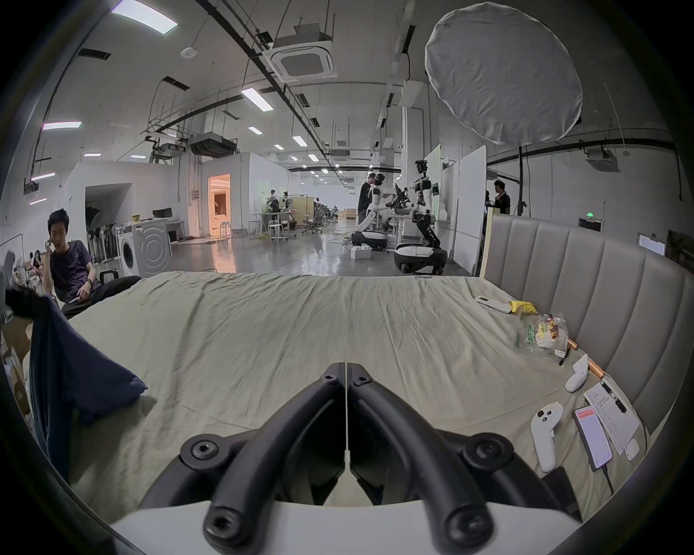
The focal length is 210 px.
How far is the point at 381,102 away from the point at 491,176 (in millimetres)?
5532

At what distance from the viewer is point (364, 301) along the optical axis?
0.713 metres

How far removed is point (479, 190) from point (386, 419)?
2936mm

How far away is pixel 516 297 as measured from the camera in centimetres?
67.6

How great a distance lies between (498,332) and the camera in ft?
1.573

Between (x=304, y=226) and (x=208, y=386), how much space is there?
22.199ft

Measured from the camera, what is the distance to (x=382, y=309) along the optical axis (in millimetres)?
654

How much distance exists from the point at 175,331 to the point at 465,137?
861.0 cm

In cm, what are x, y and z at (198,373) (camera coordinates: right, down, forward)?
(-31.1, 20.0, 32.6)

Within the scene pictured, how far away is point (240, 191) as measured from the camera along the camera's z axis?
241.63 inches

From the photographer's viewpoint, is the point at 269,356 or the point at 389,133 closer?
the point at 269,356

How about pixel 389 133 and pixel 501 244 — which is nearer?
pixel 501 244

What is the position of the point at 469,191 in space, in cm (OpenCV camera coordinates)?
(177.1, -125.3, 247.9)

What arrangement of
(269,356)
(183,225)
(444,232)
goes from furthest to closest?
(183,225)
(444,232)
(269,356)

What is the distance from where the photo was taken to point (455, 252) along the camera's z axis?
3.099 metres

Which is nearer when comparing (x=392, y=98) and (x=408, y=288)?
(x=408, y=288)

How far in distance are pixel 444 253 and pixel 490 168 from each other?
26.851 ft

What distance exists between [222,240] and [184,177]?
9.815 feet

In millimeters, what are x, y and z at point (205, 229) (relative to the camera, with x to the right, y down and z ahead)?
(-5231, -1794, 6286)

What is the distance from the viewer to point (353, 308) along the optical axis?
2.150 feet

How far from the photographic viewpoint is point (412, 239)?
4720 mm

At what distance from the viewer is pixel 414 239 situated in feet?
15.509

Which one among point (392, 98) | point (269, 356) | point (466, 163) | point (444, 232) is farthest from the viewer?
point (392, 98)
